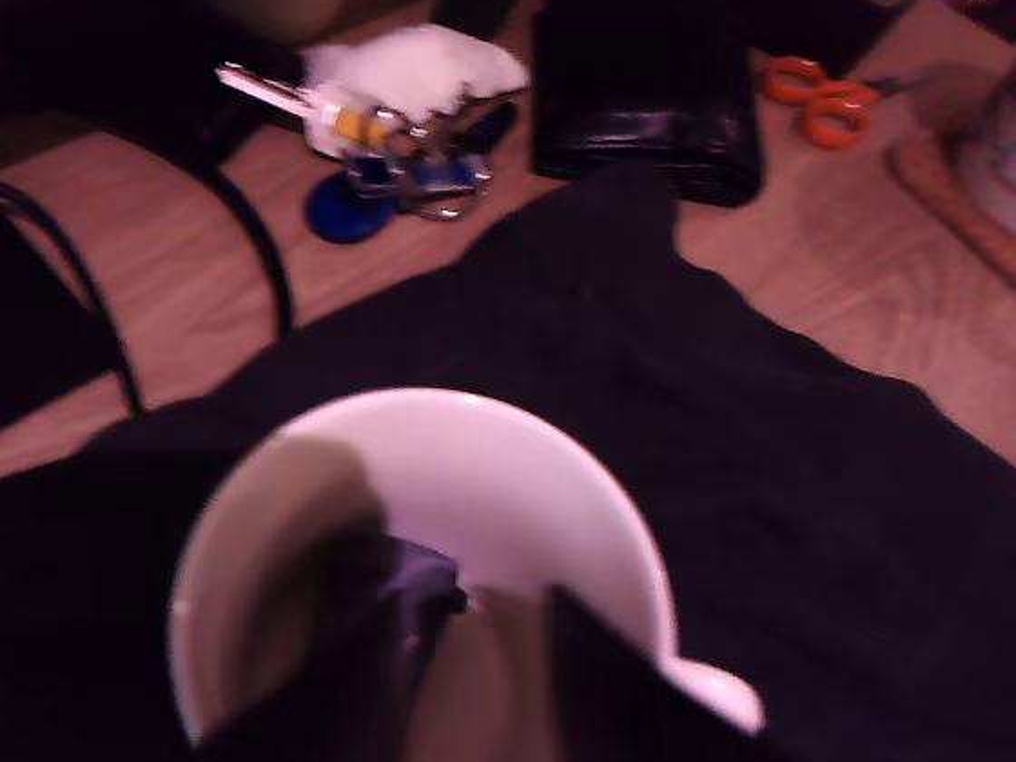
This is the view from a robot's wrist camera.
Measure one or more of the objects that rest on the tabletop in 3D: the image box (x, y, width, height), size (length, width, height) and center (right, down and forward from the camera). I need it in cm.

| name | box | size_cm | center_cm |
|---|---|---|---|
| bunch of keys | [218, 64, 299, 177] | [10.3, 6.1, 2.1] | [-4.3, -7.7, 28.5] |

